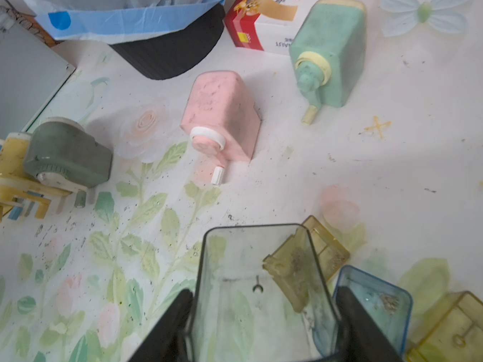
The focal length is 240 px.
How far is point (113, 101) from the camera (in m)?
0.42
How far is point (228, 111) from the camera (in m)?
0.23
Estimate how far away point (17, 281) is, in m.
0.33
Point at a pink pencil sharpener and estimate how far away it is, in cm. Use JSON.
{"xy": [220, 122], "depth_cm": 21.9}
